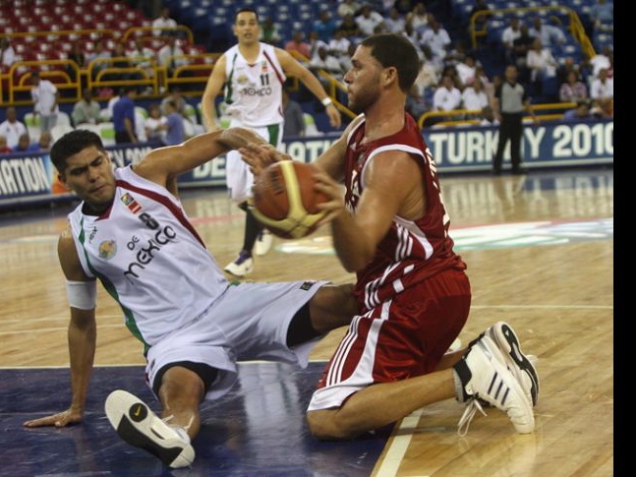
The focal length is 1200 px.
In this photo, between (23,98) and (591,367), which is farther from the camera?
(23,98)

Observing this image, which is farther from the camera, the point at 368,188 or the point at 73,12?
the point at 73,12

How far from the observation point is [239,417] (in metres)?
5.74

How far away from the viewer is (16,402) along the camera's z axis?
637 centimetres

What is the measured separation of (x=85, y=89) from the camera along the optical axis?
79.5 feet

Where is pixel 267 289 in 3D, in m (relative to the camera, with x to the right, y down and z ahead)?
(-0.24, 0.25, 5.81)

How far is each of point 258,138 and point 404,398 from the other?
59.3 inches

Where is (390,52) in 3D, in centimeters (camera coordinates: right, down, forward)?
(32, -82, 528)

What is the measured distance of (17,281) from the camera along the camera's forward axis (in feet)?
37.7

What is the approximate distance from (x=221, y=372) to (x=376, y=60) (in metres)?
1.60

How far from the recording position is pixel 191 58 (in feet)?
83.1

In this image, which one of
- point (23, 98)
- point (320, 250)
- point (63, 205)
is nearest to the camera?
point (320, 250)

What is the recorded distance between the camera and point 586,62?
25.0 metres

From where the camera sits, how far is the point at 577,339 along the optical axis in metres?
7.15

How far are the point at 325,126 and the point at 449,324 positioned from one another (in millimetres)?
19183

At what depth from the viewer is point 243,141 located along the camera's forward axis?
5.72 meters

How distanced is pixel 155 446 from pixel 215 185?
58.2 feet

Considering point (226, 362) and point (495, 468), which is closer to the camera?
point (495, 468)

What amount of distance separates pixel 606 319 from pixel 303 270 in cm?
364

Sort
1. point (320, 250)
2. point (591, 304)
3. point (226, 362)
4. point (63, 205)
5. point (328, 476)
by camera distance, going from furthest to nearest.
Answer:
point (63, 205) → point (320, 250) → point (591, 304) → point (226, 362) → point (328, 476)

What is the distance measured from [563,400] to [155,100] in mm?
18870

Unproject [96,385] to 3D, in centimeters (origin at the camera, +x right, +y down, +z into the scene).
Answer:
(-123, 81, 660)

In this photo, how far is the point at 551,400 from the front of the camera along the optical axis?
572cm
